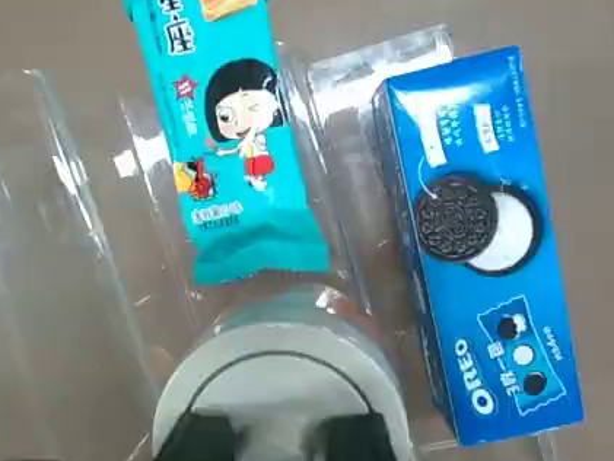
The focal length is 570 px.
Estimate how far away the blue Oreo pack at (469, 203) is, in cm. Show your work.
Actual size ~ 17.2 cm
Edge pixels: (443, 64), (513, 435)
Size in the image = sqrt((513 - 443)**2 + (435 - 64)**2) = 378 px
Distance = focal length * actual size / size in the image = 570 * 17.2 / 378 = 25.9 cm
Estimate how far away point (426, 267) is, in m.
0.255
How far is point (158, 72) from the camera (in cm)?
20.2
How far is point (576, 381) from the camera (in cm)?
26.1
